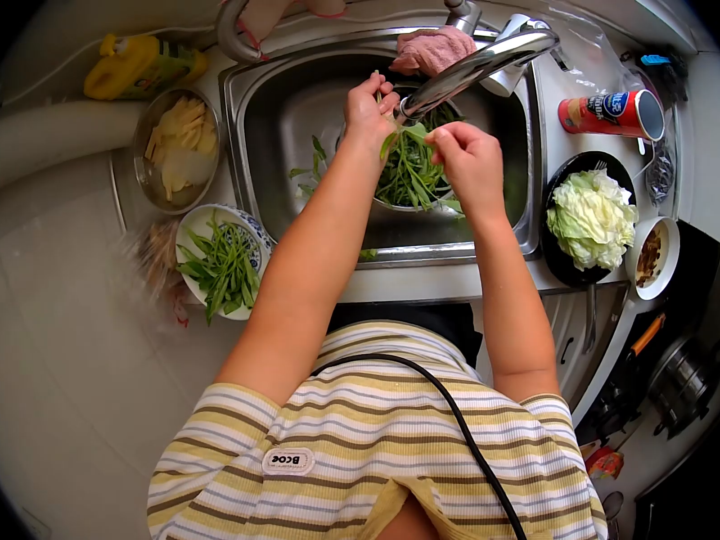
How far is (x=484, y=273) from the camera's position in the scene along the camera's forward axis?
29.5 cm

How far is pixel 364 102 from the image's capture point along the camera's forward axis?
297 millimetres

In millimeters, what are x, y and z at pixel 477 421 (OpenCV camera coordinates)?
(100, 129, 195)

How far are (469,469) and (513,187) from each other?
0.538 m

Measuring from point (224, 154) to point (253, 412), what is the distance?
44.7 cm

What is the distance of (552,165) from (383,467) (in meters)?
0.516

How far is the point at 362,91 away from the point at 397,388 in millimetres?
340

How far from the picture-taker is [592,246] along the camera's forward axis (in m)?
0.337

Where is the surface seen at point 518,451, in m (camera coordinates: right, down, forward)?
(0.126, 0.143, 0.157)

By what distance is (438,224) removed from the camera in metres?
0.555

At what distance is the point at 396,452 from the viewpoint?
0.555 feet

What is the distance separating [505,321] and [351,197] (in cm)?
22.4

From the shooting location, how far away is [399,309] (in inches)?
21.52

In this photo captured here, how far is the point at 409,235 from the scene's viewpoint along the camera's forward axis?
55.3 cm

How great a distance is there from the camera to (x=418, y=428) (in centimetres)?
18.3

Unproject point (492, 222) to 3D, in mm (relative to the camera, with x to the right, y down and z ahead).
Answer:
(132, -47, 248)

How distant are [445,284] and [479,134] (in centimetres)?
30.8

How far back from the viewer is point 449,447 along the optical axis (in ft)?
0.548
